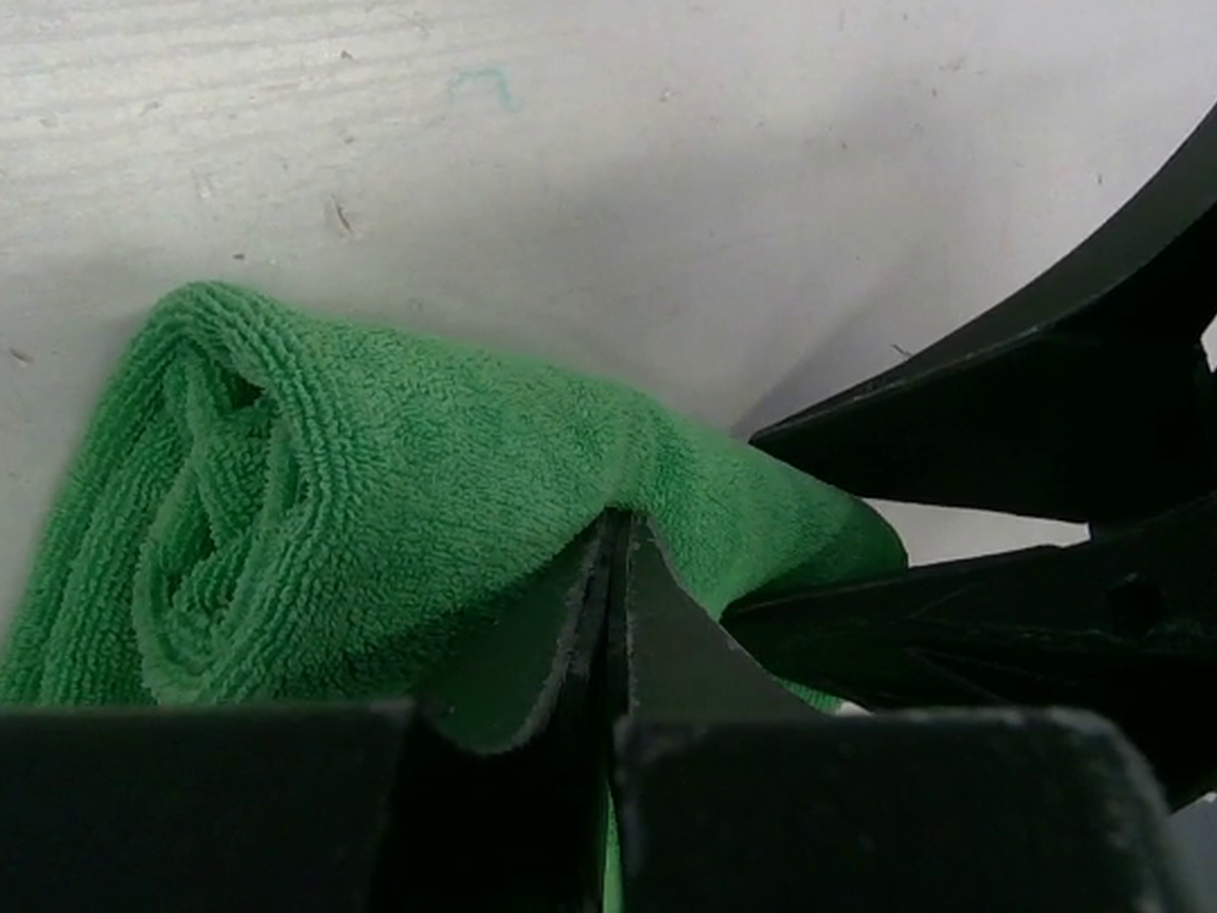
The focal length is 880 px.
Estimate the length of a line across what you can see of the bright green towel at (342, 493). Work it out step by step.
Physical size: about 13.6 cm
Endpoints: (59, 493), (844, 493)
Apparent size = 844 - 59 = 785 px
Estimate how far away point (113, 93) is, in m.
0.124
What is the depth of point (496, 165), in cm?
16.4
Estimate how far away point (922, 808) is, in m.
0.031
